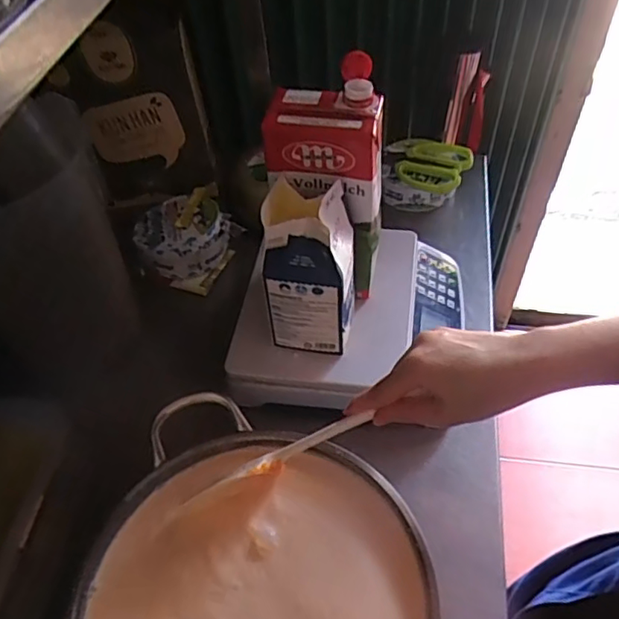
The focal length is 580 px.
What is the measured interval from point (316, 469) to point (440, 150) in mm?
519

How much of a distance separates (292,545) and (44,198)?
1.250 feet

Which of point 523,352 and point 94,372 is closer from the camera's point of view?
point 523,352

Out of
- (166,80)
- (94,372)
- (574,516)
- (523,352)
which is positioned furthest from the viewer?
(574,516)

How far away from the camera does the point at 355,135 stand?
0.47 metres

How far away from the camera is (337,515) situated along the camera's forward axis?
48.6 cm

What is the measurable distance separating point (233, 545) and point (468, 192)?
1.961ft

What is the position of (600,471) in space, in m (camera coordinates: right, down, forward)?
(0.728, 0.407, 1.424)

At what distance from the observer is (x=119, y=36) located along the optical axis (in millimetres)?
638

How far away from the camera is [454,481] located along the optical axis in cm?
54.6

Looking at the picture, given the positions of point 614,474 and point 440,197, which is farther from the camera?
point 614,474

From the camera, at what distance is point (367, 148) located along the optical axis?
47.5cm

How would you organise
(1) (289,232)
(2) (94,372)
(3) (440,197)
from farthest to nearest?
(3) (440,197), (2) (94,372), (1) (289,232)

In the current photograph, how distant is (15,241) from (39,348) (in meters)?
0.11

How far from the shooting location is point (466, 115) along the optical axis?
3.789 ft

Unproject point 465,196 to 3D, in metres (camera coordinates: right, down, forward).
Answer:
(0.228, -0.165, 0.838)

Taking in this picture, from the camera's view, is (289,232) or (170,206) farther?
(170,206)

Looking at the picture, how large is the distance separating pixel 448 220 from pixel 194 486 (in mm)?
511

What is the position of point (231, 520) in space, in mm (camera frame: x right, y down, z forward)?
(-67, 180, 491)

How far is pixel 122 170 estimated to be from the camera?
78.2 centimetres

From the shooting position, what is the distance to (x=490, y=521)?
20.41 inches

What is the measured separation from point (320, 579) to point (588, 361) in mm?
266

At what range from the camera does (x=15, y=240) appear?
0.54m
